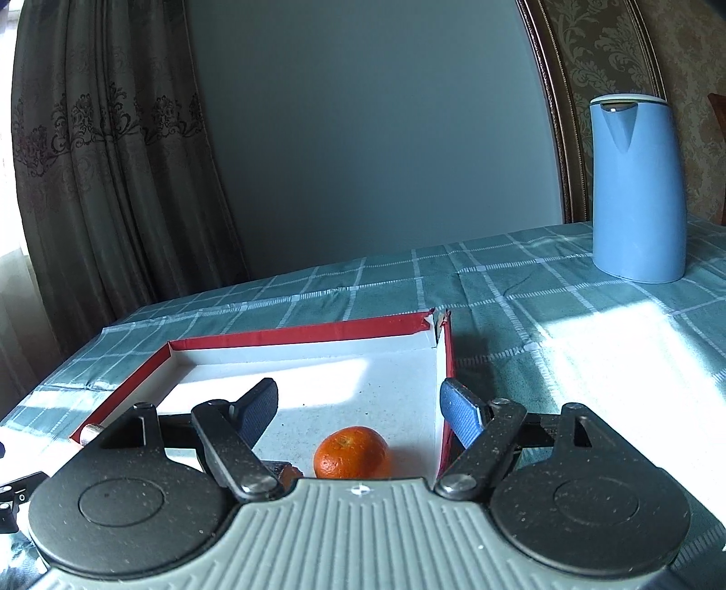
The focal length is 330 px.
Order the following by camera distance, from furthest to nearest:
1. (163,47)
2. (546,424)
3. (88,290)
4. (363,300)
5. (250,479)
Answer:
(163,47), (88,290), (363,300), (546,424), (250,479)

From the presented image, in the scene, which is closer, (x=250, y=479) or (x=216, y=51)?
(x=250, y=479)

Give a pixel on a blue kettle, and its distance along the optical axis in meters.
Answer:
(638, 189), 0.278 meters

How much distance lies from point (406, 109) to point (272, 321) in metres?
0.833

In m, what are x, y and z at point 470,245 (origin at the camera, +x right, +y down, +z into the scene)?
(0.193, -0.098, 0.563)

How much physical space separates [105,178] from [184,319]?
2.150 ft

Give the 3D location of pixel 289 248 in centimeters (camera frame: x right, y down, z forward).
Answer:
(-27.0, -20.8, 129.1)

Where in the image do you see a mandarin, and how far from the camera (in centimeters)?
(353,453), 16.9 centimeters

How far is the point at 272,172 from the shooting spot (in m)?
1.177

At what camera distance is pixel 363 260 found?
0.609m

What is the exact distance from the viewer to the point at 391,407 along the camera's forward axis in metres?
0.242

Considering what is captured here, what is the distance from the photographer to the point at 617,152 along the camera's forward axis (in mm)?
283

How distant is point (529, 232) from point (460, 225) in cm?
47.8

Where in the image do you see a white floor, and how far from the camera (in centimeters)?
[302, 393], 27.9 centimeters

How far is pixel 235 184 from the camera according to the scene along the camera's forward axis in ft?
4.090

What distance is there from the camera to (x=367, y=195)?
109.9 cm

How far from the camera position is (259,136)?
113.2cm

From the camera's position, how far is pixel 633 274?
0.314 meters

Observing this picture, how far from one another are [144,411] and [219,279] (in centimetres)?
130.1

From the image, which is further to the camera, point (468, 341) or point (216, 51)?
point (216, 51)
